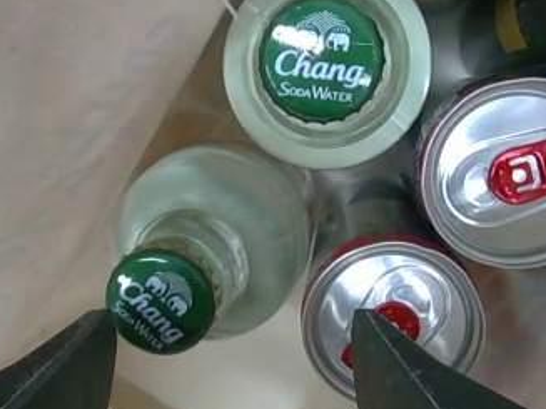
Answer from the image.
Prompt: Robot self-check: advance 8 cm in gripper direction; still short of the green-capped bottle located at (212,226)? (Y/N)
Response: N

Prompt: How far left or right should I steer the arm to line up with the green-capped bottle located at (212,226), in centimetres? Count left as positive.
Response: 0.6

